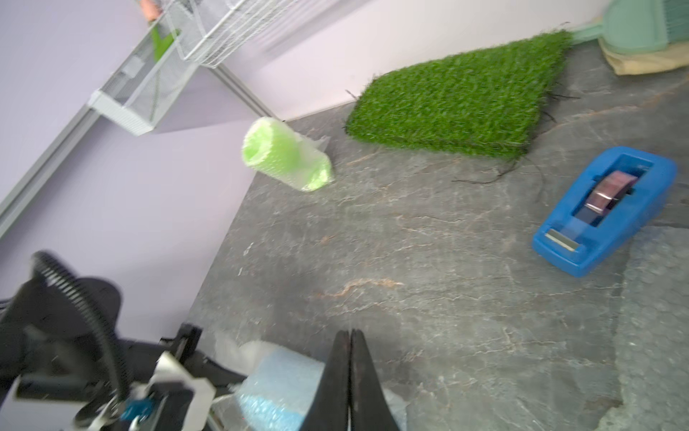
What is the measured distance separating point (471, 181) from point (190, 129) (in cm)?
74.5

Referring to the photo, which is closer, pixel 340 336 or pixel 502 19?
pixel 340 336

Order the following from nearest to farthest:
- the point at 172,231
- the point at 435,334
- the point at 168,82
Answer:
the point at 435,334 < the point at 168,82 < the point at 172,231

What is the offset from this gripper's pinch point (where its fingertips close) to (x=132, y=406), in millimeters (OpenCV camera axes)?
(-181, 105, 109)

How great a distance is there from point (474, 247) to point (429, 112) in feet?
0.724

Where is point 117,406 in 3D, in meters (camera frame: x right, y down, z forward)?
(-0.204, 0.163, 0.215)

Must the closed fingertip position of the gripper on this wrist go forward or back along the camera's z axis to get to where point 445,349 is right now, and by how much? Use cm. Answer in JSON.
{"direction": "forward", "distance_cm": 18.8}

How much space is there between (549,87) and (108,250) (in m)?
0.903

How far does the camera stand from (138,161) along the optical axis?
0.615 meters

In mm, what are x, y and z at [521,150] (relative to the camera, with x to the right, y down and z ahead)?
(230, -73, 317)

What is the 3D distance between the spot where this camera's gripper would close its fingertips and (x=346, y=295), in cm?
30.7

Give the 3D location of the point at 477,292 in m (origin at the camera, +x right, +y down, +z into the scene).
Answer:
(0.158, 0.092, 0.290)

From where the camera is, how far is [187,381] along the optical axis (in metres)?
0.248

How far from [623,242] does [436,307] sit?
0.193 metres

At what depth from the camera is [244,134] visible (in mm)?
815

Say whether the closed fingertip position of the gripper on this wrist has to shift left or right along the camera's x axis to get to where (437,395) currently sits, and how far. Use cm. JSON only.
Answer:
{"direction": "right", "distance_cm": 10.1}

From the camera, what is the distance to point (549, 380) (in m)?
0.226

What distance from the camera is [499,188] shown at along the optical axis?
0.327 metres

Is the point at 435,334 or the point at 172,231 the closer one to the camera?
the point at 435,334

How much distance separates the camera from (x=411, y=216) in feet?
1.267

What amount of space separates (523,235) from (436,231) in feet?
0.337

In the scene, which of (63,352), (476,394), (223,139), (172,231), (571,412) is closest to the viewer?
(63,352)

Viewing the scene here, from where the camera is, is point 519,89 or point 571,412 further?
point 519,89

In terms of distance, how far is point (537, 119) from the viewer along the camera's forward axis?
309 mm

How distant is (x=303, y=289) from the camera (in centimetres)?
44.9

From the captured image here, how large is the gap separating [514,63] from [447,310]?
1.099 ft

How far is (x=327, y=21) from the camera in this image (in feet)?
1.694
